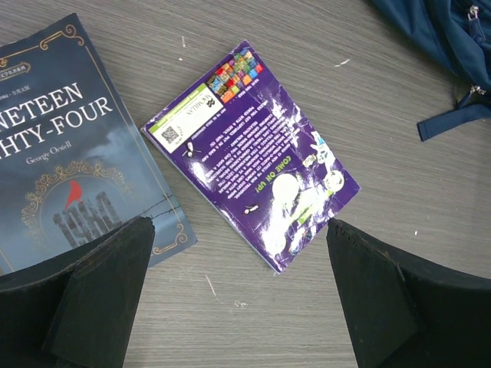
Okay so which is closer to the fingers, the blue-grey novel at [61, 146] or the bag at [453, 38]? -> the blue-grey novel
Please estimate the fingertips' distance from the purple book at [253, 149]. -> 15 cm
